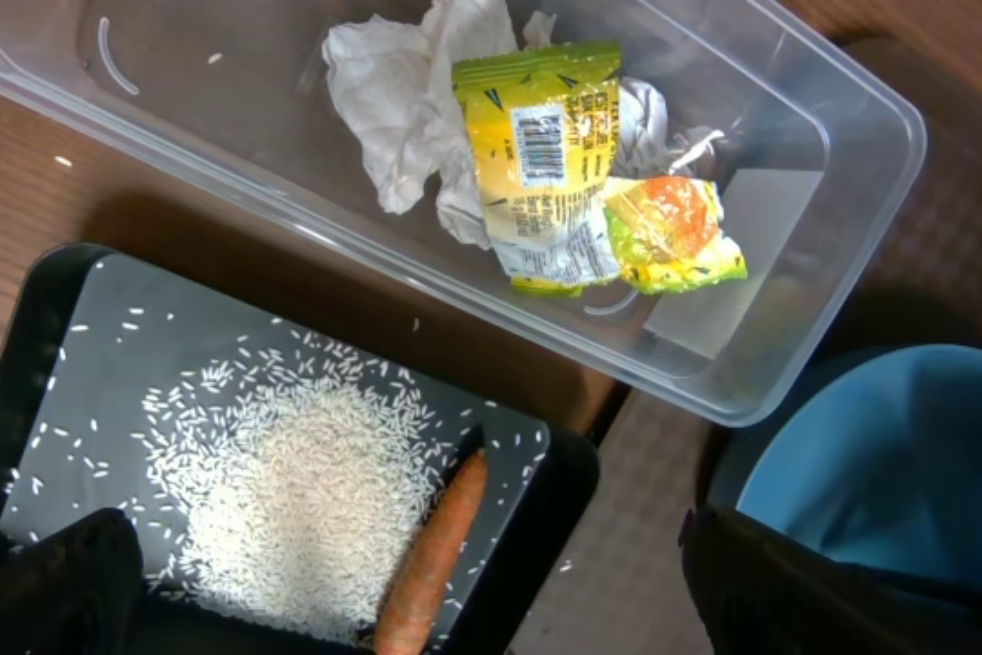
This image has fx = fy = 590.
Prompt: How far in front of the tool tip does the black tray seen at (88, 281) sit along the approach axis, ignoring sideways offset? Report lengths in m.
Response: 0.177 m

Prompt: How far must I translate sideways so my jaws align with the black tray? Report lengths in m.
Response: 0.143 m left

Prompt: Measure the sideways offset of the carrot from the jaws. Report lengths in m.
Response: 0.008 m right

Prompt: How far ahead of the fingertips, along the gripper's axis, is the carrot? Report lengths in m.
Response: 0.150 m

Prompt: Find how much the carrot is above or below the end effector axis, per the wrist camera. Report lengths in m.
Response: 0.187 m down

